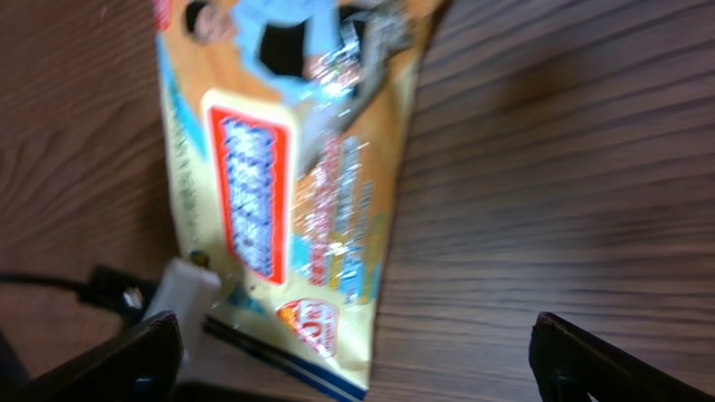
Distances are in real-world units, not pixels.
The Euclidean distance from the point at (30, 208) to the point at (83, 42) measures 173 mm.
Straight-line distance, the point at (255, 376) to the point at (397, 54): 250 mm.
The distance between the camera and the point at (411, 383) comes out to 217 mm.
